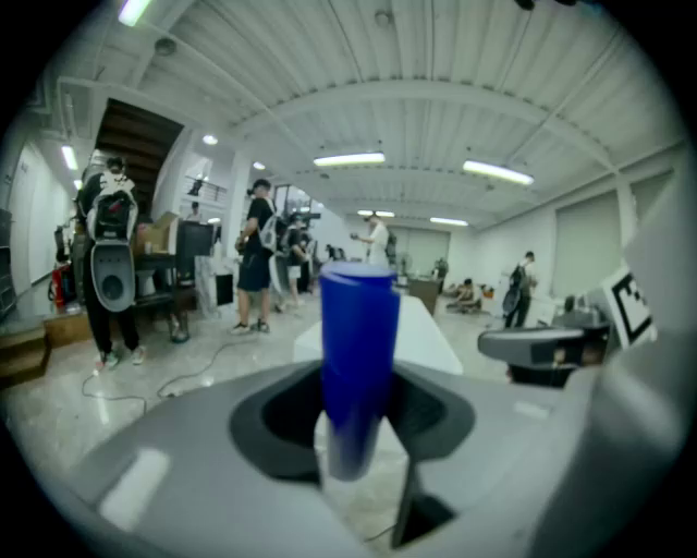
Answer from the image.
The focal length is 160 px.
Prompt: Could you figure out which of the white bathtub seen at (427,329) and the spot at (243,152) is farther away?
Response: spot at (243,152)

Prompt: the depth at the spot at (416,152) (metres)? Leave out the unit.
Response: 2.18

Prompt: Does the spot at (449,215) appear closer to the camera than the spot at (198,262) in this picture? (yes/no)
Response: no

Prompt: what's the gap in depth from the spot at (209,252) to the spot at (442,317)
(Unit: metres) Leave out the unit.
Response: 1.05

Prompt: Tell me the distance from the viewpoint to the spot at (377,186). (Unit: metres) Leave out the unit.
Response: 3.76

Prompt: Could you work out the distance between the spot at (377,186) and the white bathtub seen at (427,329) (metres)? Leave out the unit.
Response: 3.84

